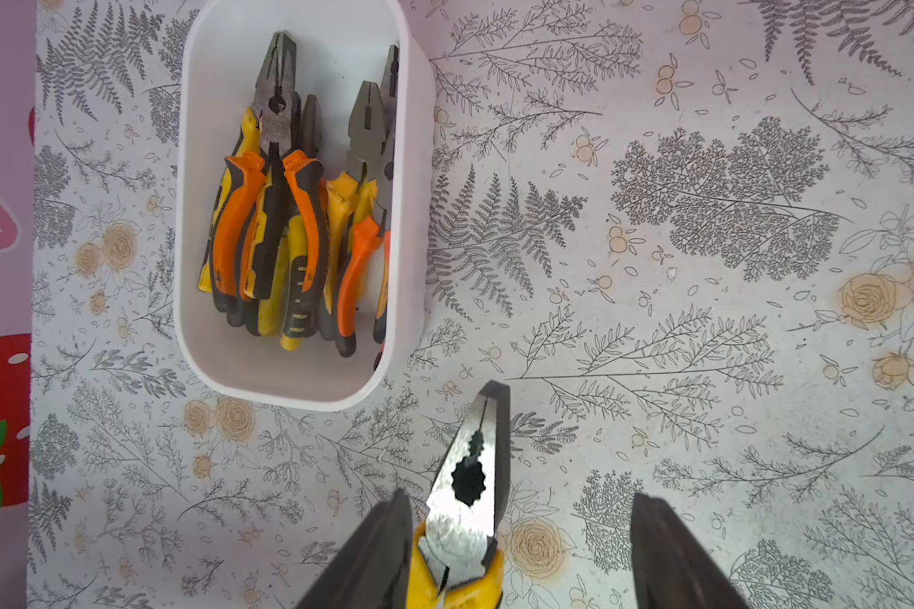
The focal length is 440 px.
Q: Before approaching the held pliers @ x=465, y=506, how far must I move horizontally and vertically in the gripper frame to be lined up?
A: Left: 1.6 centimetres, down: 3.2 centimetres.
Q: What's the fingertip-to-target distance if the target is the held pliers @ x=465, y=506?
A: 4.7 centimetres.
